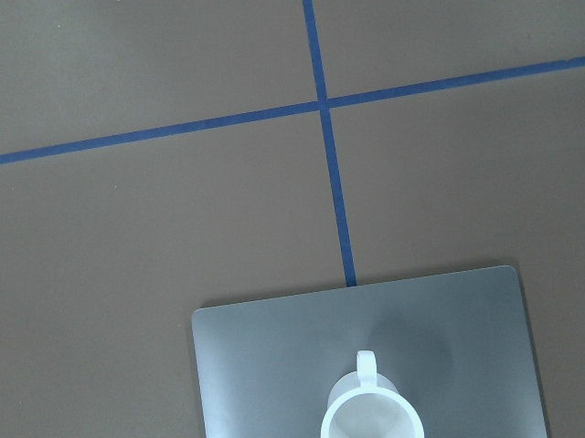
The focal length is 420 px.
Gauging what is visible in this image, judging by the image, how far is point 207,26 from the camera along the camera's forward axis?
1.435 ft

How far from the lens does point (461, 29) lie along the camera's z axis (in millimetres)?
415

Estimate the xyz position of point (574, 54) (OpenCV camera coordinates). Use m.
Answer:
(0.271, -0.160, 0.404)

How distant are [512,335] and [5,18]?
2.014ft

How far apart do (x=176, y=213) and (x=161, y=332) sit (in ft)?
0.394

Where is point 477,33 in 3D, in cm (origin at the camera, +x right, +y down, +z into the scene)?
(18.1, -18.4, 41.4)

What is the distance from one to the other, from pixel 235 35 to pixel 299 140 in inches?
5.05

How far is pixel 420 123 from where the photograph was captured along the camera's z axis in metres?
0.414

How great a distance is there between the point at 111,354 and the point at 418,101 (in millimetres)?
397

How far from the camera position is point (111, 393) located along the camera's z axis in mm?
425

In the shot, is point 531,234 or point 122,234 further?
point 122,234

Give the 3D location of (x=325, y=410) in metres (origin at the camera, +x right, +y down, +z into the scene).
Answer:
(0.032, 0.180, 0.402)

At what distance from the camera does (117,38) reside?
445 millimetres

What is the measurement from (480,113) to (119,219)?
0.374m

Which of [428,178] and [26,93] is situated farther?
[26,93]

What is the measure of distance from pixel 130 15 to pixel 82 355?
0.356 m

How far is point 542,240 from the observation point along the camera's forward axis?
39.8cm

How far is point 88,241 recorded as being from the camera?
17.18 inches

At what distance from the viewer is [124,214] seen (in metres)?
0.435

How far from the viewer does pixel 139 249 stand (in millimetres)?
431
